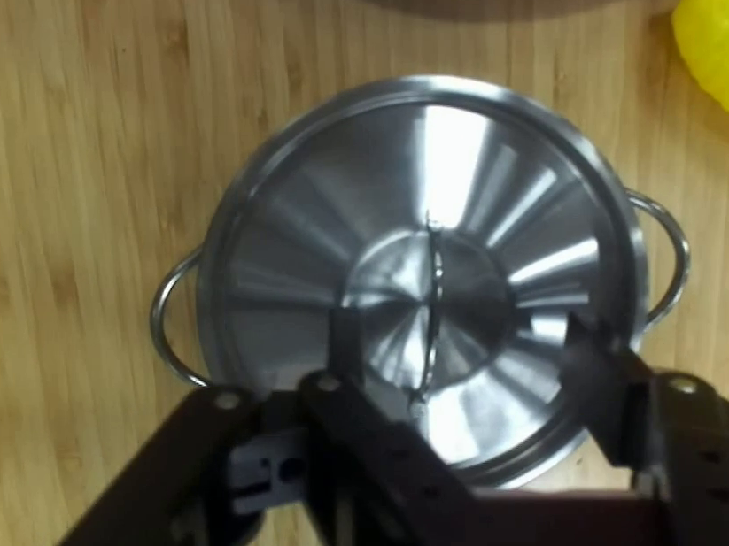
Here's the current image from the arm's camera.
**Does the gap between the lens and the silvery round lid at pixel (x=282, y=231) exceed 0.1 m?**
yes

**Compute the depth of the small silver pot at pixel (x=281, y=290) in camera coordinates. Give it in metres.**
0.164 m

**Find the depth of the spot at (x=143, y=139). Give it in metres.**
0.217 m

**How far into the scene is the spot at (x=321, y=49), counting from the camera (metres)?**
0.213 m

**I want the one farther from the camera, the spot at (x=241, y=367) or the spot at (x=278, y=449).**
the spot at (x=241, y=367)

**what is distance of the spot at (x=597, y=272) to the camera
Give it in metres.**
0.168 m

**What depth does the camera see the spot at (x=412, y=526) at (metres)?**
0.080 m

